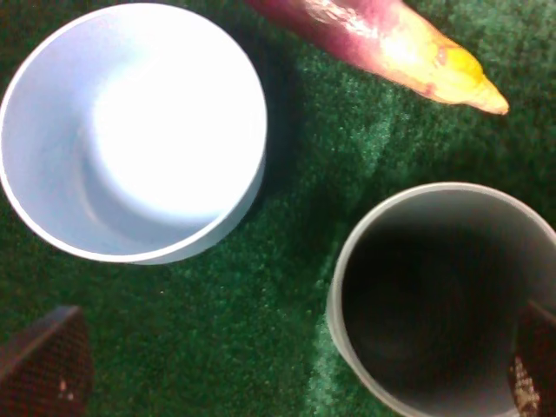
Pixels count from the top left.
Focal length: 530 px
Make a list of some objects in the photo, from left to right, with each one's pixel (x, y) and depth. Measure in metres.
- gray cup: [132, 133]; 0.270 m
- purple yellow toy vegetable: [387, 39]; 0.244 m
- gray cup: [427, 292]; 0.240 m

